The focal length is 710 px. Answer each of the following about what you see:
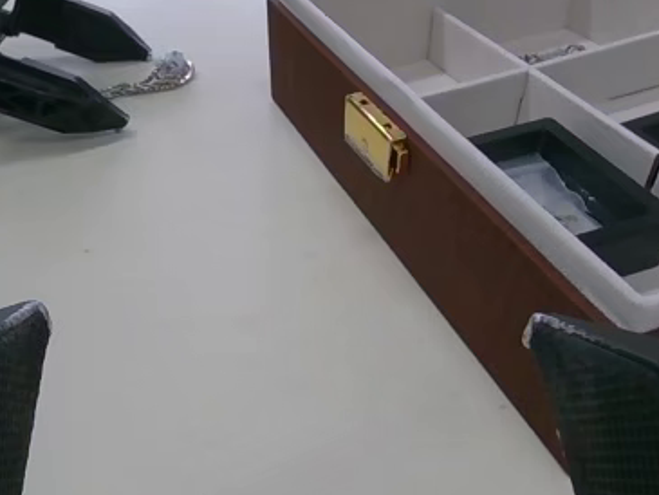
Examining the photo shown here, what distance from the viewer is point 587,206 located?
254mm

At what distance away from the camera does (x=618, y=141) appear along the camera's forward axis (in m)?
0.26

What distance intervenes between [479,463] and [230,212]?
5.29 inches

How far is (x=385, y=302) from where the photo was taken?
23.8 cm

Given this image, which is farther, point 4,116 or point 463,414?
point 4,116

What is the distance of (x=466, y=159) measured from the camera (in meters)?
0.20

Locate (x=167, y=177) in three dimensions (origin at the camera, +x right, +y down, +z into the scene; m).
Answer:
(-0.069, -0.029, 0.293)

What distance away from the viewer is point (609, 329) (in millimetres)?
94

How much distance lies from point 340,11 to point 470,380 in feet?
0.59

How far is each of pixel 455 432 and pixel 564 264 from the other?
57 millimetres

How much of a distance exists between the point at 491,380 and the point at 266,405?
2.64 inches

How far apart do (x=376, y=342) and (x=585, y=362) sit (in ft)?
0.44

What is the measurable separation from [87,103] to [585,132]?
20.5cm

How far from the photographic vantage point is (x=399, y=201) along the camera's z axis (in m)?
0.24

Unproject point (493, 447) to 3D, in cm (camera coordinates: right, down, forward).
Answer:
(4.4, 5.5, 19.6)

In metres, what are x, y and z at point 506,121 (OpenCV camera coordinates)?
(0.071, -0.051, 0.301)

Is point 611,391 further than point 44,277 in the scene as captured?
No

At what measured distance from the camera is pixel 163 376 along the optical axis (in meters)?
0.21

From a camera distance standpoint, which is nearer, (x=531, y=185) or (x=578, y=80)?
(x=531, y=185)

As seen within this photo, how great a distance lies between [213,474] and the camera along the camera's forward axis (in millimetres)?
185

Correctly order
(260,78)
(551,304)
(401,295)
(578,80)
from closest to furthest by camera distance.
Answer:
(551,304) → (401,295) → (578,80) → (260,78)

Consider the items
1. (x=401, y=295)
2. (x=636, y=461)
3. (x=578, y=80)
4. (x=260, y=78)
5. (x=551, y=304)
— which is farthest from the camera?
(x=260, y=78)

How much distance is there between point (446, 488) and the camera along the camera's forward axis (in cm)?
18.6
